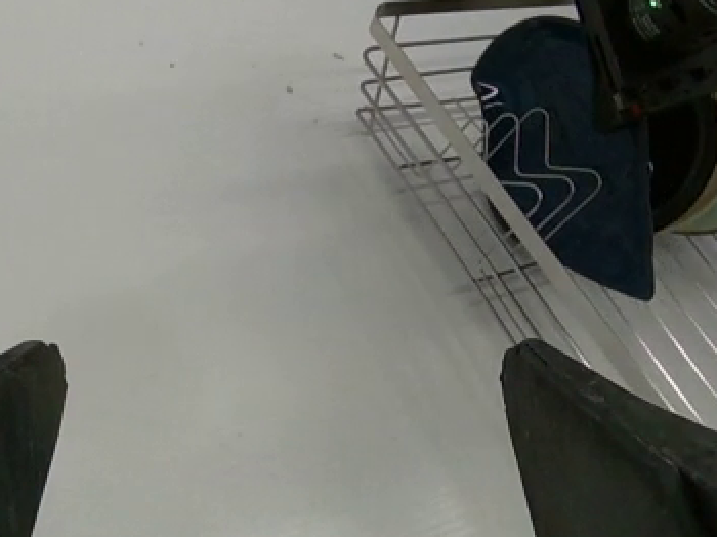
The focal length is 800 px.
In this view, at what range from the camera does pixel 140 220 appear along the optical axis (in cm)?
51.6

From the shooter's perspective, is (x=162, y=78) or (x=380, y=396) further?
(x=162, y=78)

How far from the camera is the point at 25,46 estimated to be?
0.581 meters

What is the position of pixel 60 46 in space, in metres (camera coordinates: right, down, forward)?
(-0.226, -0.168, 0.593)

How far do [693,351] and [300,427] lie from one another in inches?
12.67

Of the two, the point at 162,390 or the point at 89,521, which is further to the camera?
the point at 162,390

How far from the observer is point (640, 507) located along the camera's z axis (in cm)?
9.1

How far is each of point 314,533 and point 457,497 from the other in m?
0.092

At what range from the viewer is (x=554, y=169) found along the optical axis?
0.562 m

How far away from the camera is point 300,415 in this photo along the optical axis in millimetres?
469

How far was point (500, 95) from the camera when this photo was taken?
588 mm

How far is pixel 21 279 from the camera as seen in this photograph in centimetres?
46.2

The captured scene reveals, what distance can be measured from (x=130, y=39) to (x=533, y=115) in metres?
0.316

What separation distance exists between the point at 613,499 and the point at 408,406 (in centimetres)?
40.2

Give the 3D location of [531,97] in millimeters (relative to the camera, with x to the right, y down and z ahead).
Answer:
(121, -120, 569)

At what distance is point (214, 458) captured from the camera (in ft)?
1.427

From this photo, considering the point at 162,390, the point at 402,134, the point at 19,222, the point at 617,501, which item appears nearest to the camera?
the point at 617,501

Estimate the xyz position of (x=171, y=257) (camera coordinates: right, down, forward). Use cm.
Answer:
(-12.0, -0.7, 50.7)

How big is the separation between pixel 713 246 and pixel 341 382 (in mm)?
389

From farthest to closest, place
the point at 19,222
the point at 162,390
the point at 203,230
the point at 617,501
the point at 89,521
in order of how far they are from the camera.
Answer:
1. the point at 203,230
2. the point at 19,222
3. the point at 162,390
4. the point at 89,521
5. the point at 617,501

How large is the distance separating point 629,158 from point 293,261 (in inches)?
8.85

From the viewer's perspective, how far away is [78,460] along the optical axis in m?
0.409

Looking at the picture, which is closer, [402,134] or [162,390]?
[162,390]
